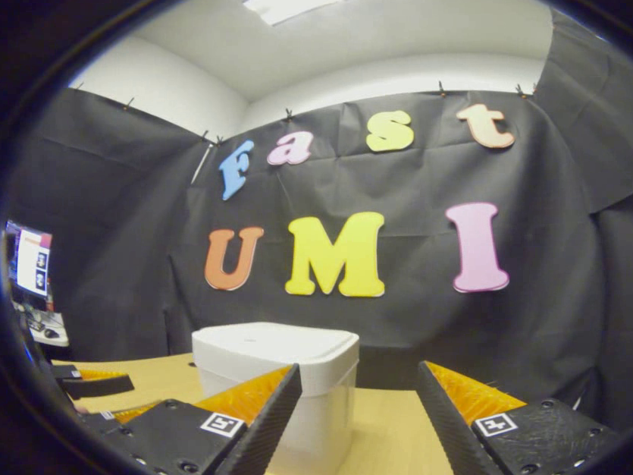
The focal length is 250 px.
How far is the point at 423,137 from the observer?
78.1 cm

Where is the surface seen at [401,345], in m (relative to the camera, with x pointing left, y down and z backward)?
(-0.233, 0.348, -0.591)

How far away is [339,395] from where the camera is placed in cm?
23.8

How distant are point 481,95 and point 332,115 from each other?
711mm

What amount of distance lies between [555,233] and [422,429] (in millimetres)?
695

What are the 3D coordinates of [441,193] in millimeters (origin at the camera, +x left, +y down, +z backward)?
(-386, -166, -679)

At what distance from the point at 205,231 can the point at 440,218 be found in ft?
3.49

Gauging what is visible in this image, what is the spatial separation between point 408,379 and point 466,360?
18.4cm

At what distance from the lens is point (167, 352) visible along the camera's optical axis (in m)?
0.97

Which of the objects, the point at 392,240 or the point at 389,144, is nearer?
the point at 392,240

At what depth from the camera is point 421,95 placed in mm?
858

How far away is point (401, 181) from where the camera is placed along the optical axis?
76.8 centimetres

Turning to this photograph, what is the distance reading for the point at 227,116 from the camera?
2.04m

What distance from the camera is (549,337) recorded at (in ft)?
1.23

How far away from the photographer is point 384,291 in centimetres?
66.9

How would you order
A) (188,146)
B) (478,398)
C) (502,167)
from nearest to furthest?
(478,398) → (502,167) → (188,146)

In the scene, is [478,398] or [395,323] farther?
[395,323]

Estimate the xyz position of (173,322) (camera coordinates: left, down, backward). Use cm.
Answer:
(76.7, 46.1, -102.6)

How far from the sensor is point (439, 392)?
8.6 centimetres

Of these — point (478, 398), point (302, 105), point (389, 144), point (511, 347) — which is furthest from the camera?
point (302, 105)

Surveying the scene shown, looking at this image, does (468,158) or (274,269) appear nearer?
(468,158)

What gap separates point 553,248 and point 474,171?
1.216 ft

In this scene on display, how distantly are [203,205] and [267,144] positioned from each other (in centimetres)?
50.0
